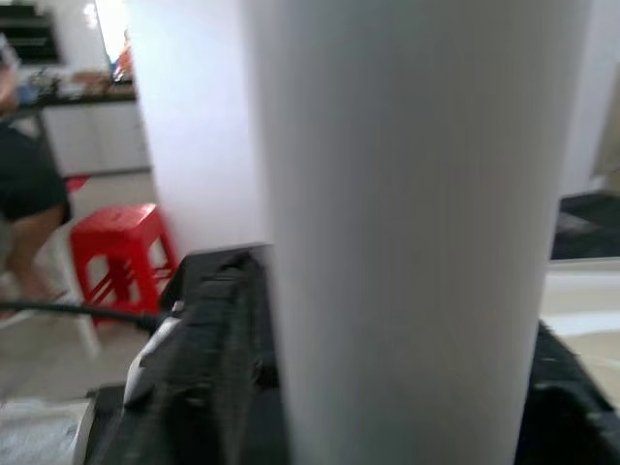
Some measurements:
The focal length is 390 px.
how far apart the point at <553, 355> and the point at <187, 345>
Report lengths in inches. Number only.
2.4
How far does the point at <553, 355> lie from the point of view of this shot, in inches? Number only.
2.5
how about the point at <424, 187>, is it farther than 0.8 inches from the camera
Yes
Compute the norm of the vector from the point at <564, 357> to the point at <306, 425>. Report lengths in inches. Number only.
1.7
How far is the point at <424, 187> away from the point at <296, 418>, in inches? Number only.
1.8
Along the viewing direction, how far away is the point at <296, 418>, in inches? Number only.
2.6
Depth of the point at <306, 425> from the viewer, in inches? Number only.
2.6
